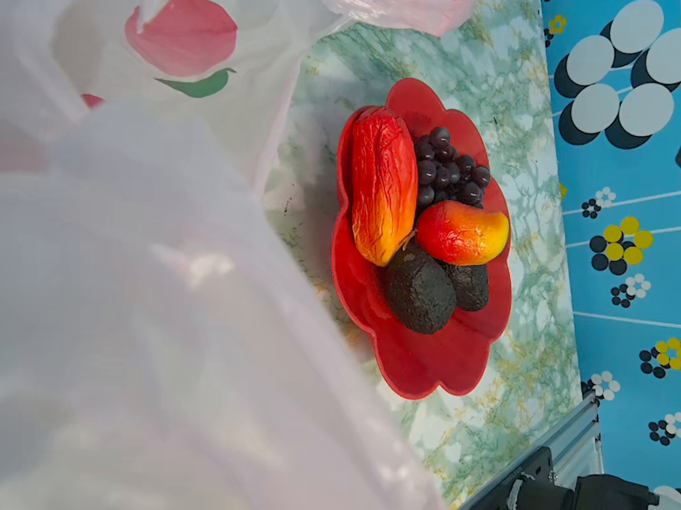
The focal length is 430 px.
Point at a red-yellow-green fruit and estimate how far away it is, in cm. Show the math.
Pixel: (462, 234)
Edge pixels: (417, 224), (505, 245)
Size in pixels = sqrt((505 - 417)**2 + (245 - 224)**2) = 90 px
Actual size ~ 7.9 cm
Depth = focal length * actual size / size in pixels = 430 * 7.9 / 90 = 37.7 cm
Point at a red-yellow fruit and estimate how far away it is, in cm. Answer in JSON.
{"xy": [385, 164], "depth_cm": 31.6}
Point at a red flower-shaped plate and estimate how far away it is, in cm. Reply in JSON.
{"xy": [423, 361], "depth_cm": 37.9}
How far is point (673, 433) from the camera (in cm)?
71.0
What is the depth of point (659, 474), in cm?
72.4
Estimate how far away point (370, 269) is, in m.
0.366
